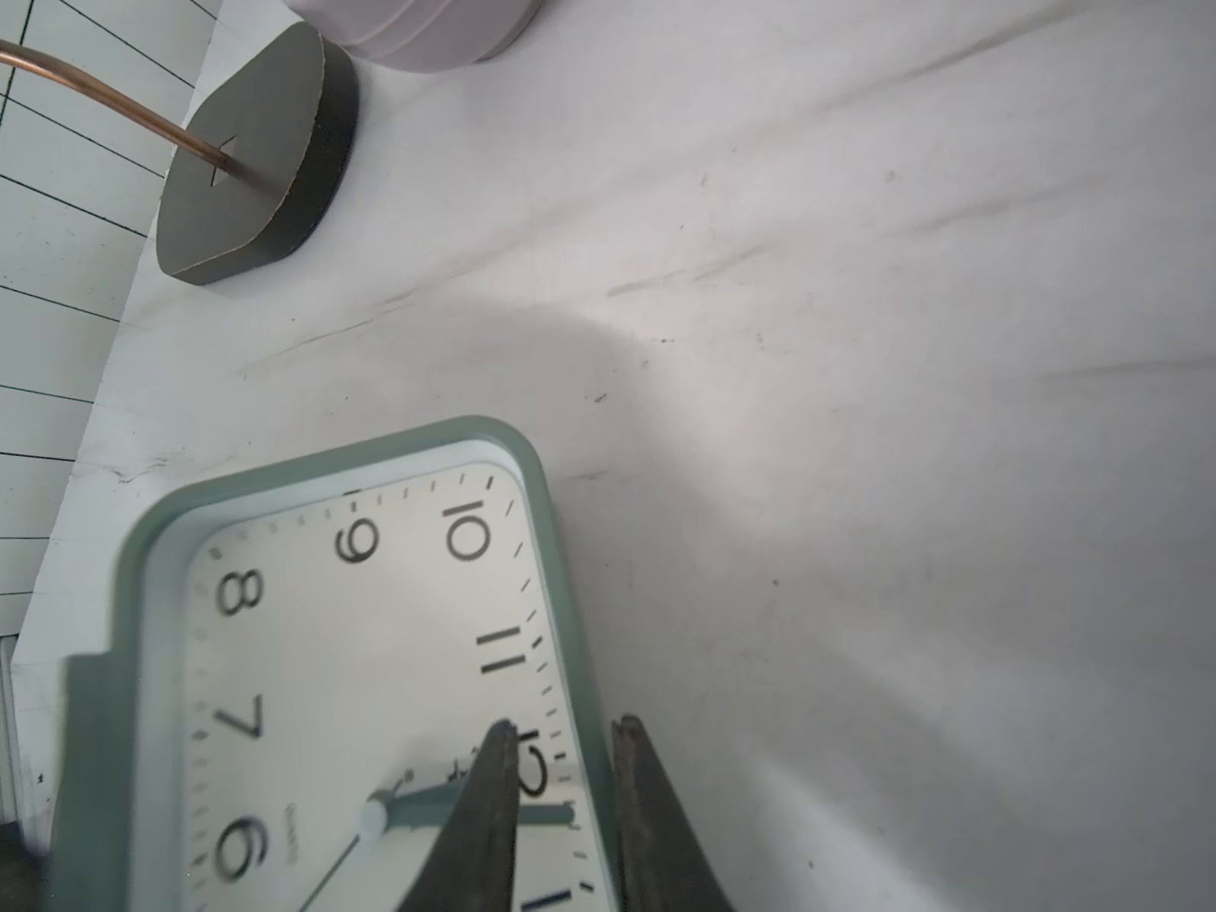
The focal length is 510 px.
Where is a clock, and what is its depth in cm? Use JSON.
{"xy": [343, 609], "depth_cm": 11.7}
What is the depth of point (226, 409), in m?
0.29
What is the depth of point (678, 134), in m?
0.15
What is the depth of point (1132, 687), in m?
0.09
